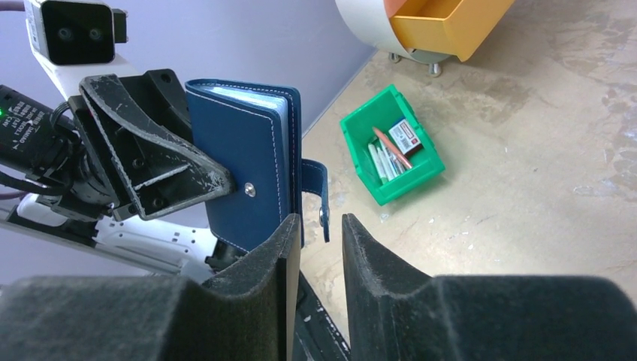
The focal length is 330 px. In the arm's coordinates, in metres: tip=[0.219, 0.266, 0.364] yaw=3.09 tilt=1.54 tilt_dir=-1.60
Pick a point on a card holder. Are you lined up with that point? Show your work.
Card holder: at (244, 135)
Going straight down, the gripper lands at: (502, 341)
Error right in the picture ≈ -0.027 m
Error up in the picture ≈ 0.047 m
Picture right, in the arm's axes = (cos(yaw), sin(yaw)) = (cos(3.09), sin(3.09)) = (-0.999, 0.052)
Picture up, in the arm's axes = (-sin(yaw), cos(yaw)) = (-0.052, -0.999)
Move = error right * picture right + error up * picture up = -0.027 * (-0.999, 0.052) + 0.047 * (-0.052, -0.999) = (0.025, -0.048) m
Goal = tip + move = (0.219, 0.266) + (0.025, -0.048) = (0.244, 0.218) m
Length of the move = sqrt(0.025^2 + (-0.048)^2) = 0.054 m
Lined up (within 0.02 m)? 0.054 >= 0.02, so no
